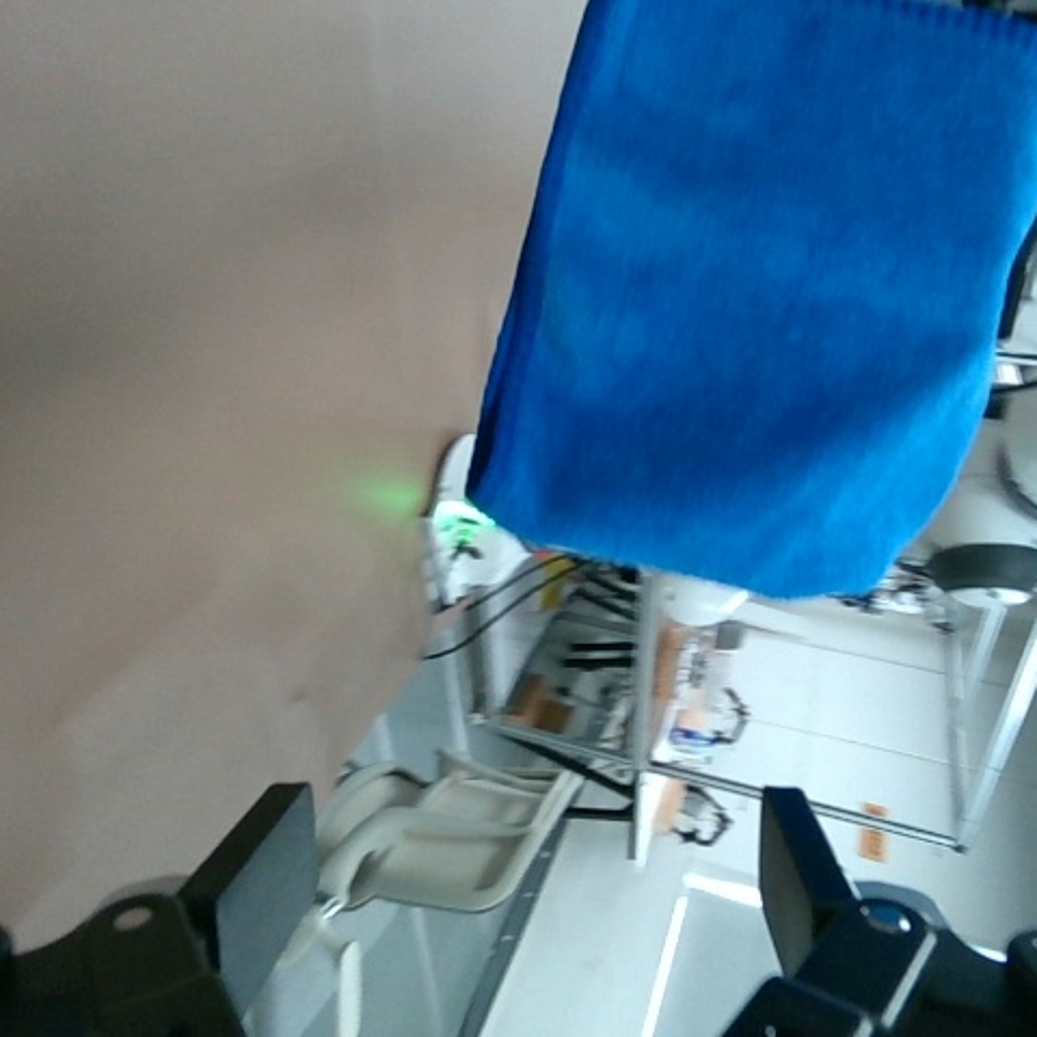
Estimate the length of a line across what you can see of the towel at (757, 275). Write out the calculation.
True size ≈ 11.6 cm
Edge pixels: (532, 218), (994, 336)
Size in the image = sqrt((994 - 532)^2 + (336 - 218)^2) = 477 px
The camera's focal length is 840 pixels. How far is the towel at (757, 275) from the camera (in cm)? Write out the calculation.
Distance from the camera = focal length * true size / size in the image = 840 * 11.6 / 477 = 20.4 cm
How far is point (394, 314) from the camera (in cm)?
88.3
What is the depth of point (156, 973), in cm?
9.7
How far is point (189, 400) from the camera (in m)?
0.627
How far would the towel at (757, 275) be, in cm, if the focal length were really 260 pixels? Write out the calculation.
Distance from the camera = focal length * true size / size in the image = 260 * 11.6 / 477 = 6.3 cm
